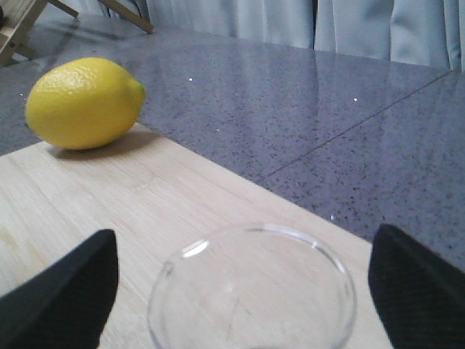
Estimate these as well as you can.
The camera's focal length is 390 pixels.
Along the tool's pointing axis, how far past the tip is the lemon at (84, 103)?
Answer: About 6.6 in
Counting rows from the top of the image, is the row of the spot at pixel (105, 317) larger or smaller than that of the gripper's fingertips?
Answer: Larger
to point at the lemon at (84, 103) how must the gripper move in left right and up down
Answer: 4.4 in left and 0.2 in up
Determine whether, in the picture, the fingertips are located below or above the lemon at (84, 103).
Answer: Below
